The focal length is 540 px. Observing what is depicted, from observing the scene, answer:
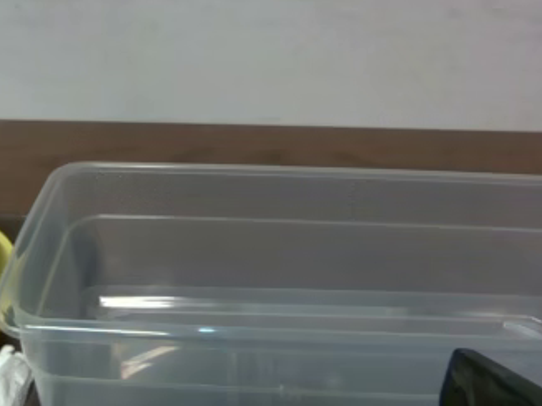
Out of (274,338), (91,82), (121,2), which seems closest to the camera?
(274,338)

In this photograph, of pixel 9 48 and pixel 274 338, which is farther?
pixel 9 48

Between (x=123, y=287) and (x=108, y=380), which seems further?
(x=123, y=287)

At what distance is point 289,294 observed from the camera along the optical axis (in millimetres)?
363

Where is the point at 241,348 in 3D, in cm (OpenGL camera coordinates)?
(-1.2, -5.6, -20.9)

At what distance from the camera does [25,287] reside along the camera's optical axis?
214 mm

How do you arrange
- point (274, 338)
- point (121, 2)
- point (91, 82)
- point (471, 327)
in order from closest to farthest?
point (274, 338), point (471, 327), point (121, 2), point (91, 82)

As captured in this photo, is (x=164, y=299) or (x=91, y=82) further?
(x=91, y=82)

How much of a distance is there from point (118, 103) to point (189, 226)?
313 millimetres

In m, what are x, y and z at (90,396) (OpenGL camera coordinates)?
(-0.076, -0.082, -0.218)

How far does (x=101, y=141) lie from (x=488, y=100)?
16.67 inches

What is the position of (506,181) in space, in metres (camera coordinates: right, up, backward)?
(0.130, 0.012, -0.333)

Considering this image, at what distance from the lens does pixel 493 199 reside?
337 millimetres

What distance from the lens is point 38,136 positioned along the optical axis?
0.544m

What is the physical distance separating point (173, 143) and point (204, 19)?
5.18 inches

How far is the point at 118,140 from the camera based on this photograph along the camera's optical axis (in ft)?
1.829

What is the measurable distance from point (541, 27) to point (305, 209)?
0.413 meters

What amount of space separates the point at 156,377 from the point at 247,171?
13.6 cm

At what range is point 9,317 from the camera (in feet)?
0.634

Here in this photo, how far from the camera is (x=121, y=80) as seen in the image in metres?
0.571

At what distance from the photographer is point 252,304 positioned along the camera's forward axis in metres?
0.361

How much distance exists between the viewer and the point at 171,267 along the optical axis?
340 mm

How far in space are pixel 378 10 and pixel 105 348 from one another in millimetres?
476
